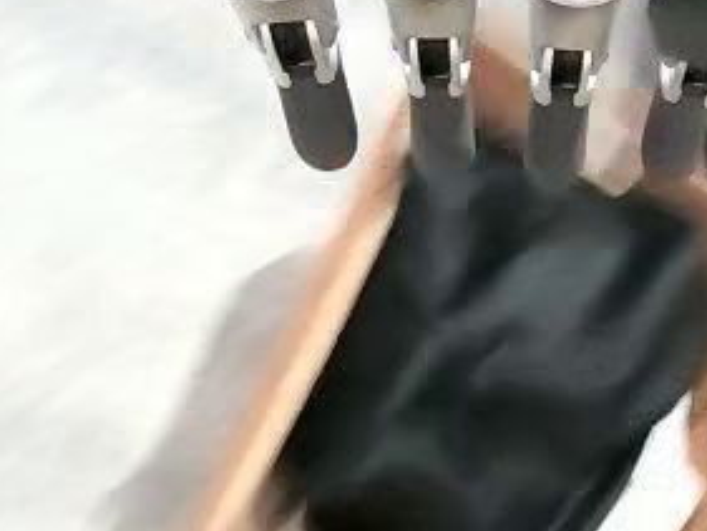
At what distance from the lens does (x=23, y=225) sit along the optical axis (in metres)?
0.62

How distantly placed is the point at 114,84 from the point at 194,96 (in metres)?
0.06

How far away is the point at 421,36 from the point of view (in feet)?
0.50

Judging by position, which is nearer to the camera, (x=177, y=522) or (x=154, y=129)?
(x=177, y=522)

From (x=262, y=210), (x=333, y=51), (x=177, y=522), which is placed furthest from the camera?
(x=262, y=210)

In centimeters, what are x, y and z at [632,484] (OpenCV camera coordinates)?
(15.9, 12.4, 41.7)

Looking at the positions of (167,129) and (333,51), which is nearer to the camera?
(333,51)

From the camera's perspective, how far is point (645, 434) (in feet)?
1.42

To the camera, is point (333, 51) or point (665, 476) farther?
point (665, 476)

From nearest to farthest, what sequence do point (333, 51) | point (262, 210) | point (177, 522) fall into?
point (333, 51) → point (177, 522) → point (262, 210)

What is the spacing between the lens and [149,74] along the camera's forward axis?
716 millimetres

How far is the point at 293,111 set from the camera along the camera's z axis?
17.1 centimetres

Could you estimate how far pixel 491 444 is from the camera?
16.18 inches

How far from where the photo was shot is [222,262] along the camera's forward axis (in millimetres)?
641

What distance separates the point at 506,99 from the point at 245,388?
282mm

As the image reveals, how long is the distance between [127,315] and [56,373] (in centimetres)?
6.2

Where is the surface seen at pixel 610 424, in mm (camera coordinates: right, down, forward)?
(146, 90, 421)

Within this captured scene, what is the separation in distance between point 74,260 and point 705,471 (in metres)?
0.47

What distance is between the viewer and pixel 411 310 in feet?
1.43

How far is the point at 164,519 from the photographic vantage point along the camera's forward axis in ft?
1.74

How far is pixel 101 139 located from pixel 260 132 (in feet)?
0.41

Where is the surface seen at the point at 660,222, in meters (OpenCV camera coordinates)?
(0.202, -0.030, 0.492)

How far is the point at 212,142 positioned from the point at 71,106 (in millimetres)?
107
